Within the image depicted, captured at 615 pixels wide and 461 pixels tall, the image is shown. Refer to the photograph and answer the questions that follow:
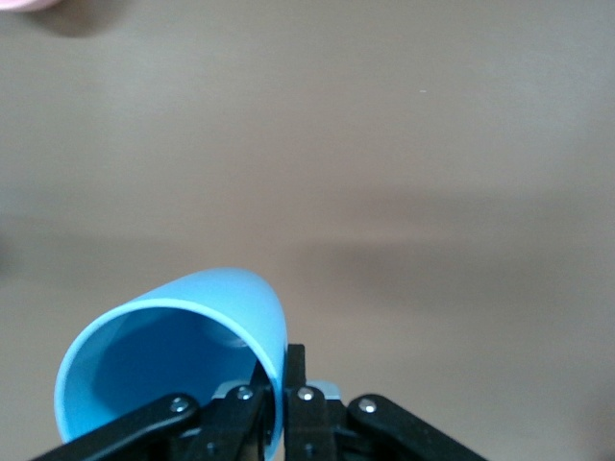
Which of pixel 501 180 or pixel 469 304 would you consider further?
pixel 469 304

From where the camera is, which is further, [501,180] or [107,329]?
[501,180]

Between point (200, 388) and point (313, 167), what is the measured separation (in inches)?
9.46

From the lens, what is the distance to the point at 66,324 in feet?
1.426

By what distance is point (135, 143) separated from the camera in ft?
1.231

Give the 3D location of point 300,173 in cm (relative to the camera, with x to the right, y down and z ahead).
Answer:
(-1.0, -6.0, 38.2)

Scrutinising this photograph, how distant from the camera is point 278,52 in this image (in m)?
0.350

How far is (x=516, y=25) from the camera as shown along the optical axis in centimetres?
34.2

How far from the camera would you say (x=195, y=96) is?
1.187 ft

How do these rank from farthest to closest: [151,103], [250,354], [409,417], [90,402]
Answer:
[151,103] > [250,354] > [90,402] > [409,417]

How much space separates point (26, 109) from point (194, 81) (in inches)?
6.79

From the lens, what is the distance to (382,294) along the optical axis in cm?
42.0

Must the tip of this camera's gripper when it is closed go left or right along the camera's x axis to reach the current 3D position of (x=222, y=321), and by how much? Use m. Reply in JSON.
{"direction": "left", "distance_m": 0.021}

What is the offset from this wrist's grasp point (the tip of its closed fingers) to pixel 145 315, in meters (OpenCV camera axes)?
(-0.076, -0.015, 0.032)

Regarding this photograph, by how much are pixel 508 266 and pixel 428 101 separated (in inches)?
7.96

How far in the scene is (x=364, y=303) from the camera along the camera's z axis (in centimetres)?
42.3

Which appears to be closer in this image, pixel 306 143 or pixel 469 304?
pixel 306 143

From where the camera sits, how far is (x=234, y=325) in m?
0.135

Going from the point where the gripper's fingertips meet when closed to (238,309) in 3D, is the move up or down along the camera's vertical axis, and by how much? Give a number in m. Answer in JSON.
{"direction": "up", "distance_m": 0.028}

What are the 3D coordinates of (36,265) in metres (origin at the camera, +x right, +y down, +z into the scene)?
(-0.308, 0.038, 0.414)

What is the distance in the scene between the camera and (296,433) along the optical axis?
3.66 inches

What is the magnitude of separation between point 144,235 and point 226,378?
0.788 ft

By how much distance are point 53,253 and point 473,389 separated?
1.701 ft

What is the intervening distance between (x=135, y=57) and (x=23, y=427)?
0.484 metres

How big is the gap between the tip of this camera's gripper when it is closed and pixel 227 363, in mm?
80

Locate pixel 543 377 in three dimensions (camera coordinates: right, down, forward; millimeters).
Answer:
(286, 179, 451)

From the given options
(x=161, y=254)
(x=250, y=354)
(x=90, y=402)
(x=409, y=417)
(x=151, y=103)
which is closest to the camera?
(x=409, y=417)
